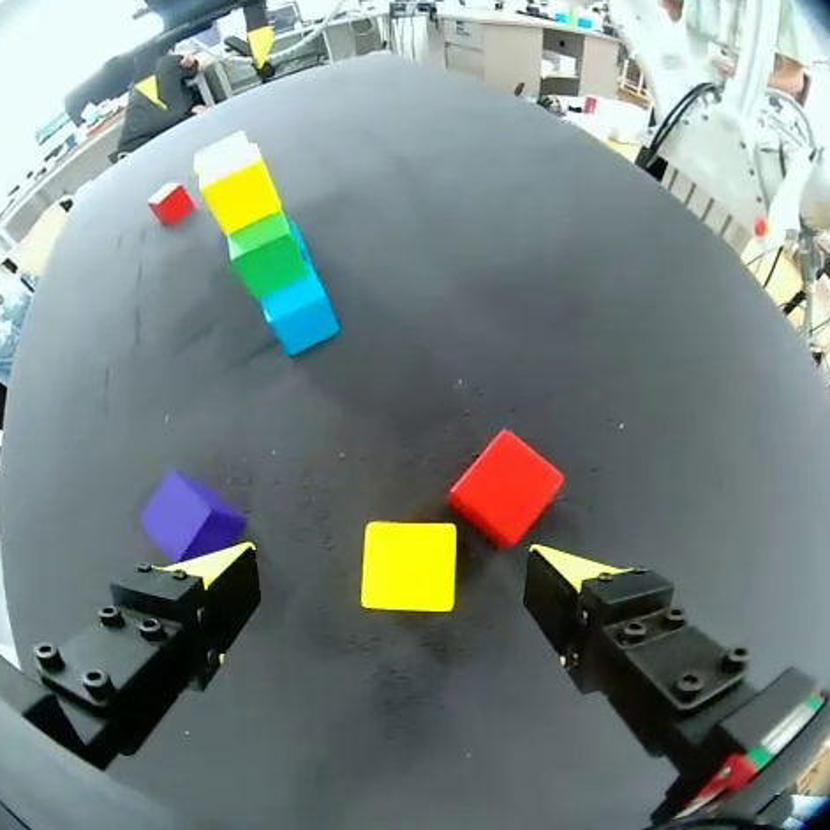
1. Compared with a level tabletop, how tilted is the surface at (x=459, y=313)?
0 degrees
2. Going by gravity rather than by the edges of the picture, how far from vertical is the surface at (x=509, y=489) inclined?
89 degrees
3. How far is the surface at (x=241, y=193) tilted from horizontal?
83 degrees
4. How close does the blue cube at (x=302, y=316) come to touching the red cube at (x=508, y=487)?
99 mm
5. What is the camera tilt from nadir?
23 degrees
